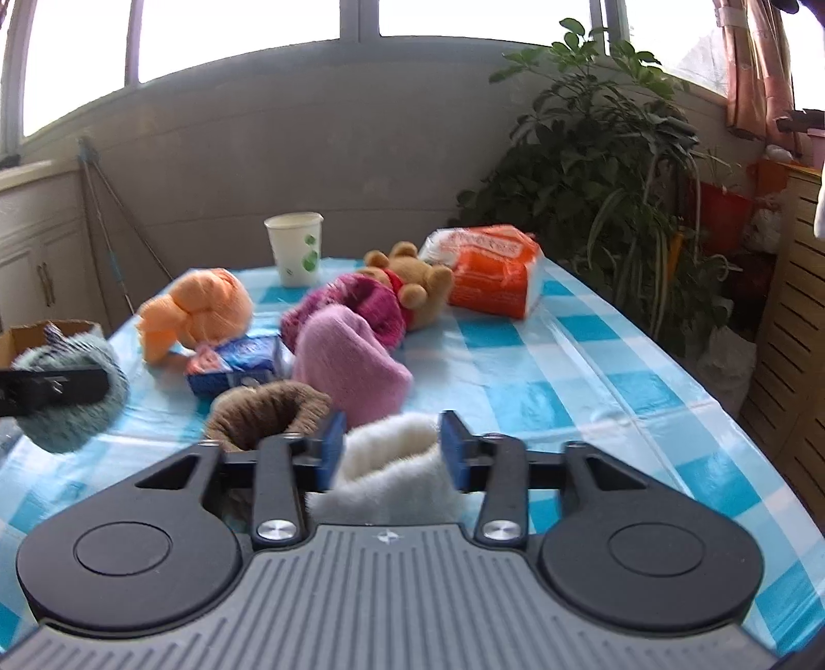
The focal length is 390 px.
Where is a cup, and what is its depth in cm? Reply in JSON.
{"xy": [295, 248], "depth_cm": 42.9}
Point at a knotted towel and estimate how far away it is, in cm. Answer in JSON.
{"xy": [199, 310], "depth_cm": 29.6}
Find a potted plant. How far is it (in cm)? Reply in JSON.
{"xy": [593, 155], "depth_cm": 64.0}
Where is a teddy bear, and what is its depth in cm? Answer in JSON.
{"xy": [413, 284], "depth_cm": 30.8}
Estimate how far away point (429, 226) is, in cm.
96.4
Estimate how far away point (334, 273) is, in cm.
48.6
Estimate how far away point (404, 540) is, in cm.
5.5
